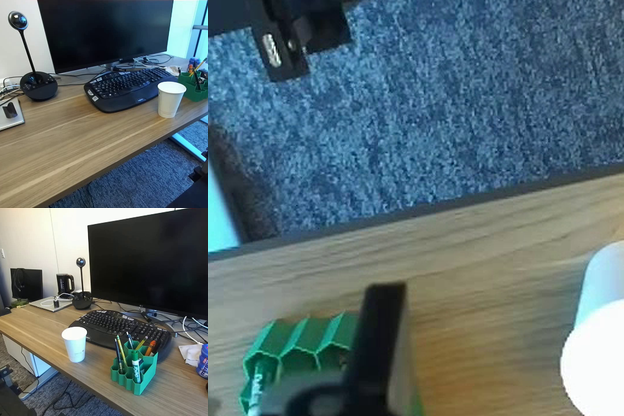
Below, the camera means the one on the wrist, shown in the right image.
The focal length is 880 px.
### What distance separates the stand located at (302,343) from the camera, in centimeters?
59.7 cm

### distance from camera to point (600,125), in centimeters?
133.3 cm

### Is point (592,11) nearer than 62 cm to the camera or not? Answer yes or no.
No

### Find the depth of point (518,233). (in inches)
22.8 in

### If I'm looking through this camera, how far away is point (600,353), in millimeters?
479 mm

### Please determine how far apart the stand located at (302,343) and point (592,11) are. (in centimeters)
82.8 cm

